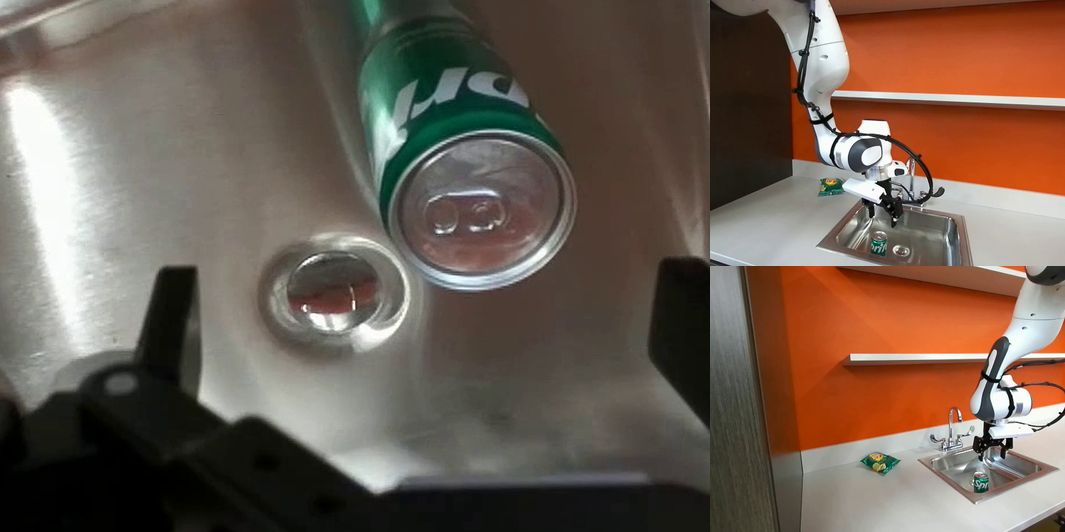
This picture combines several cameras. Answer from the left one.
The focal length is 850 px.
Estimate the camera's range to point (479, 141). about 25.4 centimeters
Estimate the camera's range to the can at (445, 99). about 26.7 centimeters
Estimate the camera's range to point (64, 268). about 36.2 centimeters
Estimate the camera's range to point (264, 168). about 34.4 centimeters
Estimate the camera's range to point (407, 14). about 31.5 centimeters
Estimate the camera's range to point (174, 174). about 34.3 centimeters
